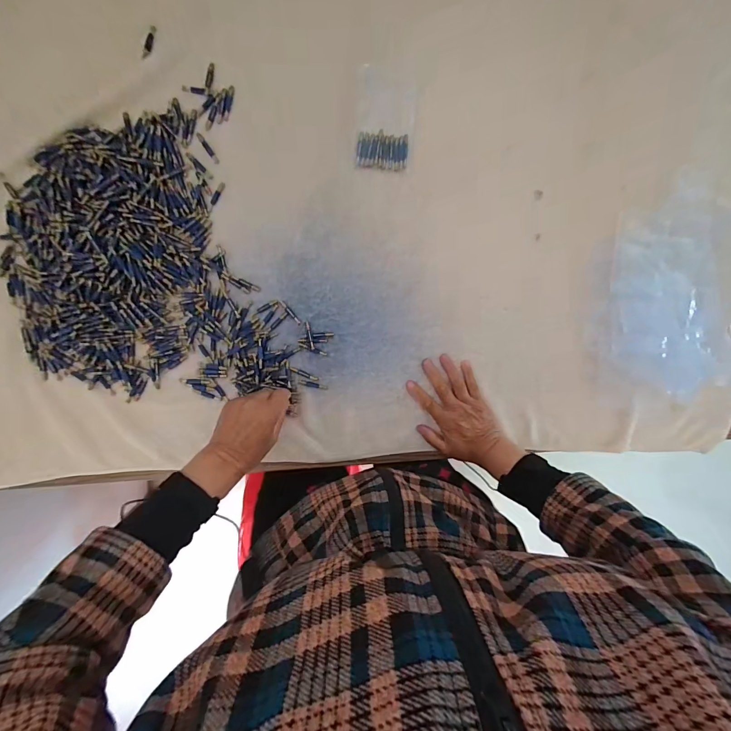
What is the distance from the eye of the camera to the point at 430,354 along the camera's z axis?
1.661 feet

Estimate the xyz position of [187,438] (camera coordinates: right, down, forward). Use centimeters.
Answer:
(-24.6, 10.1, 48.0)

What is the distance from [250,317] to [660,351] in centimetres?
58.6

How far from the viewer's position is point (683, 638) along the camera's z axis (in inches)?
6.62

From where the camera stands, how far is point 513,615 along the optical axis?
191mm

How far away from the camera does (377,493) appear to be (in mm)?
373

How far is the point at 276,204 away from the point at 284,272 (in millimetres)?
88

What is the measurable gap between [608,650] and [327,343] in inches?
15.89

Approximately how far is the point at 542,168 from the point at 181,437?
2.180 ft

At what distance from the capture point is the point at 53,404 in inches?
18.39

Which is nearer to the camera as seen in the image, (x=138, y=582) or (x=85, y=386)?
(x=138, y=582)

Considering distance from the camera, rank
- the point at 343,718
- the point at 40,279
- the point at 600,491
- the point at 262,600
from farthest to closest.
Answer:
the point at 40,279, the point at 600,491, the point at 262,600, the point at 343,718

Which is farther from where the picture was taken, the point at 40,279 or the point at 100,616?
the point at 40,279

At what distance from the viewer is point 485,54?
54.0cm

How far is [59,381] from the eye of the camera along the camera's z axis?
1.531ft

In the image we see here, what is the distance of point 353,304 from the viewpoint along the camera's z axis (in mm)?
489

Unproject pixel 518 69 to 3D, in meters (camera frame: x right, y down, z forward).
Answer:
(0.232, -0.448, 0.528)

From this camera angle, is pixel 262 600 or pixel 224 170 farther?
pixel 224 170

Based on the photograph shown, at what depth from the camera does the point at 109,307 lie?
1.459 ft

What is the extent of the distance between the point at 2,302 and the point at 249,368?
1.021 ft

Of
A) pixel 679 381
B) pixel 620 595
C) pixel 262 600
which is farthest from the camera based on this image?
pixel 679 381

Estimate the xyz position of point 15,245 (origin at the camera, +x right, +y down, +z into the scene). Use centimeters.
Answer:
(-44.0, -15.1, 43.8)

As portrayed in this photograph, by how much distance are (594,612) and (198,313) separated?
488 mm
